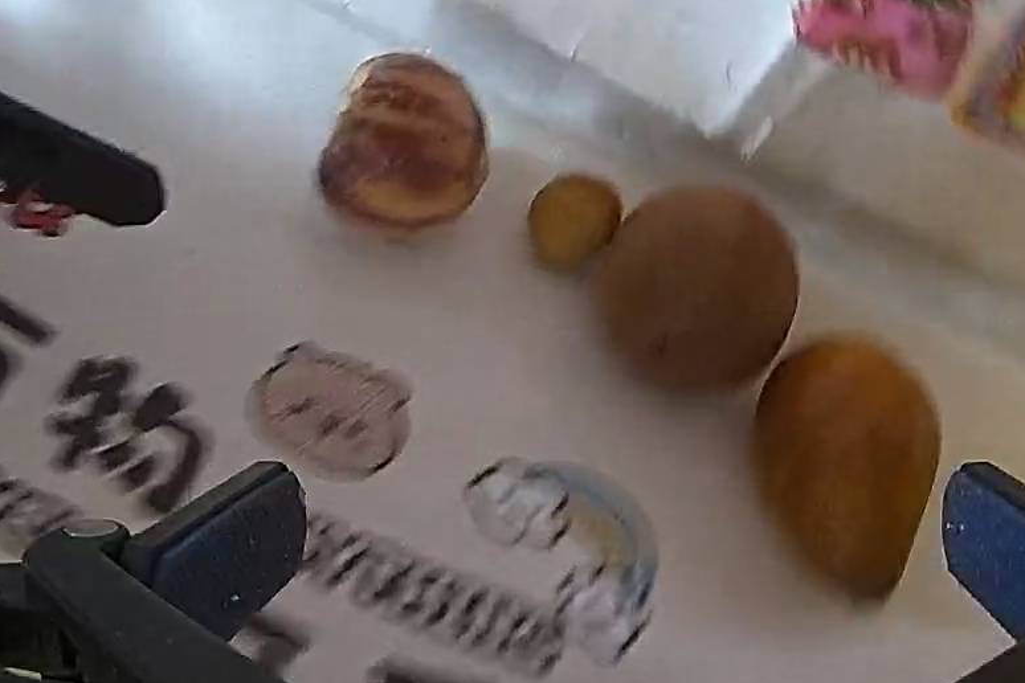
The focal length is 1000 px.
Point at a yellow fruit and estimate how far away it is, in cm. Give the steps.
Pixel: (844, 429)
Edges: (806, 560), (878, 345)
Size in pixels = √((878 - 806)² + (560 - 345)²) = 227 px
True size ≈ 6.1 cm
Distance = focal length × true size / size in pixels = 1000 × 6.1 / 227 = 26.9 cm
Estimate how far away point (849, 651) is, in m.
0.262
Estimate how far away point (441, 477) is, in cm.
24.8
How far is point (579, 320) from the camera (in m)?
0.291
